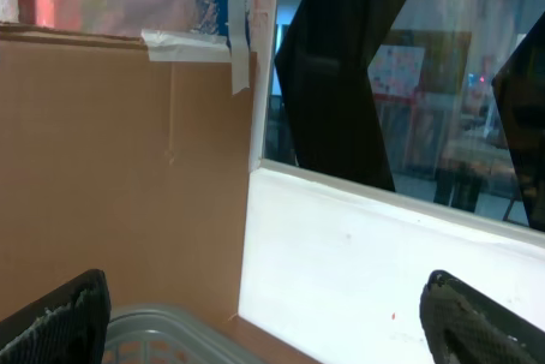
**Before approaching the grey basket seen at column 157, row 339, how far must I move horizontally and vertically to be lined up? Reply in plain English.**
Lining the jaws up with the grey basket requires a translation of 130 mm left and 345 mm down.

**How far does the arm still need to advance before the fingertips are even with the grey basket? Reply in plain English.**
For the fingertips to be even with the grey basket, the arm must advance 258 mm.

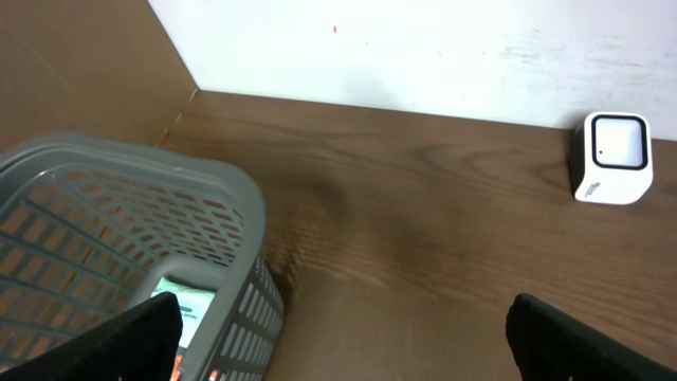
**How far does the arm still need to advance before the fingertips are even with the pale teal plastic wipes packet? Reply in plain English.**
For the fingertips to be even with the pale teal plastic wipes packet, the arm must advance 292 mm.

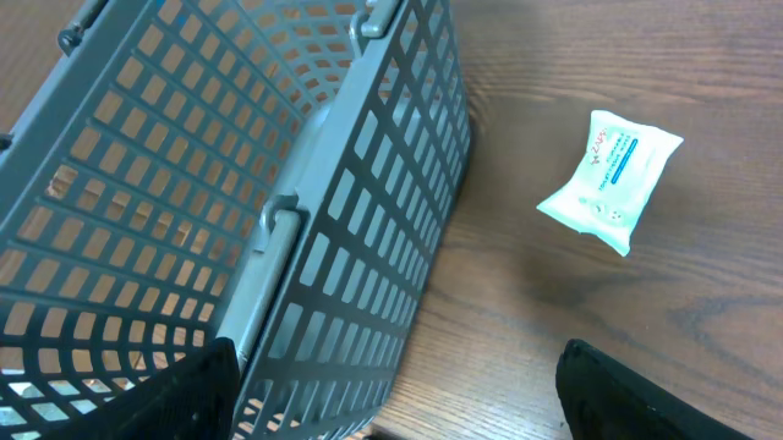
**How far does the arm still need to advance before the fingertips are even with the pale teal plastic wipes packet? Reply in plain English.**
For the fingertips to be even with the pale teal plastic wipes packet, the arm must advance 263 mm.

